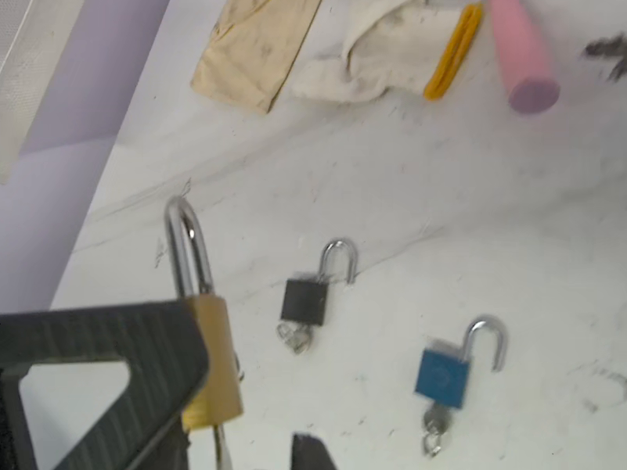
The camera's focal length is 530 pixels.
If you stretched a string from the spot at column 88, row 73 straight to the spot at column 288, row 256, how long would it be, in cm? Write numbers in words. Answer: Forty-one centimetres.
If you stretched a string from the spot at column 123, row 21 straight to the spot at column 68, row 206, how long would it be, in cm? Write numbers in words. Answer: Twenty-four centimetres.
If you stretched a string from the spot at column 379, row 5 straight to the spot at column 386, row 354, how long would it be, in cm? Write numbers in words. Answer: Twenty-four centimetres.
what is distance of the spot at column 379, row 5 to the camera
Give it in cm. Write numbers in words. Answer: Forty centimetres.
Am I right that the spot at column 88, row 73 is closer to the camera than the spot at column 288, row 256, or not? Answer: No.
